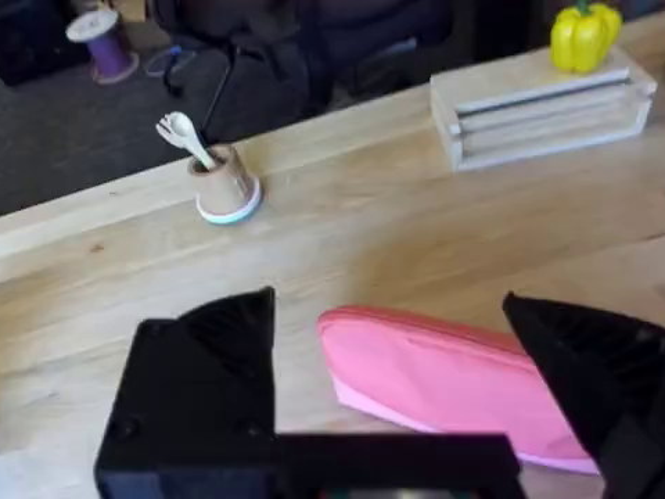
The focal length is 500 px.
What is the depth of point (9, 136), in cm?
271.3
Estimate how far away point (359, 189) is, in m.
0.54
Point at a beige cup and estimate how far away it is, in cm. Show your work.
Position in the image: (223, 185)
Opposite edges: (197, 201), (245, 171)
Apparent size = sqrt((245 - 197)^2 + (201 - 171)^2) = 57 px
Real size ≈ 6.4 cm
Depth = focal length * real size / apparent size = 500 * 6.4 / 57 = 56.1 cm
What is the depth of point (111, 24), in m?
3.23
